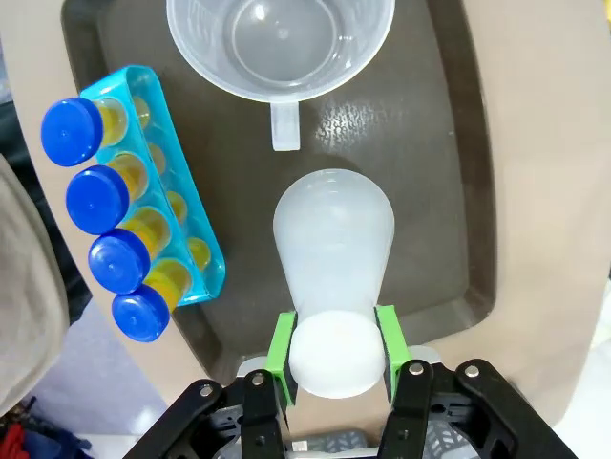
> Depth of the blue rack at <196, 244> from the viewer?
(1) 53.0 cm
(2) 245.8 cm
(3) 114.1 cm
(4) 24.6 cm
4
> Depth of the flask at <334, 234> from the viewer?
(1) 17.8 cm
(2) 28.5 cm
1
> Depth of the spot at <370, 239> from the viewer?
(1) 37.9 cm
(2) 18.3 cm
2
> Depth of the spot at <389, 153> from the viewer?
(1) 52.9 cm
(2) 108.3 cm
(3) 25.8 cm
3
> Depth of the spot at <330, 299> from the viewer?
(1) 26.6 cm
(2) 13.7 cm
2
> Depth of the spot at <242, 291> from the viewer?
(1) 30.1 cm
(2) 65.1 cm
1
